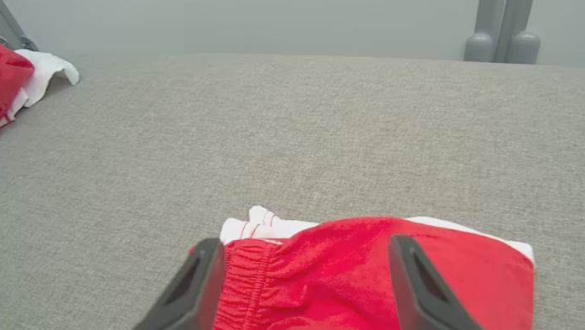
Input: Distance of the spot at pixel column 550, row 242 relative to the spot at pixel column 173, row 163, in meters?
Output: I'd say 0.246 m.
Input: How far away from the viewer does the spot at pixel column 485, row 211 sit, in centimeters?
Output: 23.0 cm.
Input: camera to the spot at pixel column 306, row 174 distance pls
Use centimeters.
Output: Around 27.4 cm.
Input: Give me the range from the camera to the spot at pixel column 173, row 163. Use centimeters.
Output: Depth: 30.8 cm.
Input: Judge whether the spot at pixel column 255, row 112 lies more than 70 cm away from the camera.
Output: No
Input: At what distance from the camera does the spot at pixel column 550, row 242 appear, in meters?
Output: Close to 0.210 m.
